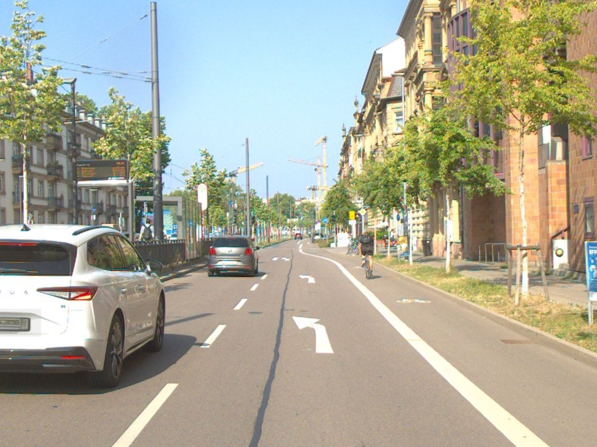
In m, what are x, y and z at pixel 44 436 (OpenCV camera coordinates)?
(-1.98, 1.58, 6.83)

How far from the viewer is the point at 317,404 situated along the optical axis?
8.17 m

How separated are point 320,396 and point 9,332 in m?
2.98

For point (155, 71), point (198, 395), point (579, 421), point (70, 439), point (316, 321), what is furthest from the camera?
point (155, 71)

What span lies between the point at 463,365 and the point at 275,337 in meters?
3.59

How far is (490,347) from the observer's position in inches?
491

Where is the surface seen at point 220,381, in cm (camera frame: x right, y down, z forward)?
(-83, 161, 939)

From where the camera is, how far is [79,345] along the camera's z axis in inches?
301

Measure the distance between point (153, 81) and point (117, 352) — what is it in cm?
2559

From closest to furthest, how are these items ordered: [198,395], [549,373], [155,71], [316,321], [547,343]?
[198,395] < [549,373] < [547,343] < [316,321] < [155,71]

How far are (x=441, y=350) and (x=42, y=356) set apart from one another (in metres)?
6.25

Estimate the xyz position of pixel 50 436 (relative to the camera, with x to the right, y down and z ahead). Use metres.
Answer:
(-1.93, 1.58, 6.83)

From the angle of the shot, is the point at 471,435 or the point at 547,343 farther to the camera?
the point at 547,343

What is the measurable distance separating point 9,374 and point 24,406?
0.51 metres

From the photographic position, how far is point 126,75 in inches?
1253

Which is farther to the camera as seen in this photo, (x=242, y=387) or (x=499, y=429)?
(x=242, y=387)

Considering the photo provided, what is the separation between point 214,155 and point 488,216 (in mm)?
17043

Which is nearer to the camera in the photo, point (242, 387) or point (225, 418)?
point (225, 418)

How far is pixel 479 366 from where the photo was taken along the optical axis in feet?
34.6

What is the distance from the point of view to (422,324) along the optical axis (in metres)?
15.4

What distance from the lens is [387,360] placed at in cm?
1106

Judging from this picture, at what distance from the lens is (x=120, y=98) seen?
29.9 metres

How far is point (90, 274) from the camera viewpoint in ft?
27.3
